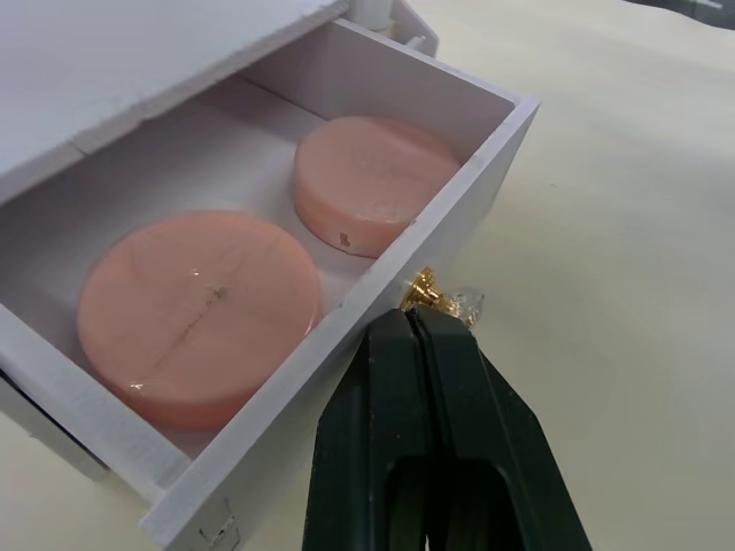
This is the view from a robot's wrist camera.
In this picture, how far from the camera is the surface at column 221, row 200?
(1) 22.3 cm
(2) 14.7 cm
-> 2
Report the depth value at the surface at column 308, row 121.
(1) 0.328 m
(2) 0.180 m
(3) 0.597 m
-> 2
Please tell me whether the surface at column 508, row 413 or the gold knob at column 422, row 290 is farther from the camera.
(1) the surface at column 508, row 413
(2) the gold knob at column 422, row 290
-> 2
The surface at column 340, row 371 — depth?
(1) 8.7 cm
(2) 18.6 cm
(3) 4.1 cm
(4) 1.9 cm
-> 1
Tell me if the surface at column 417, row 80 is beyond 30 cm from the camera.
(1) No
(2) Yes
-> 1
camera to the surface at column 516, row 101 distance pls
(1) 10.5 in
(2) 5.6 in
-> 2
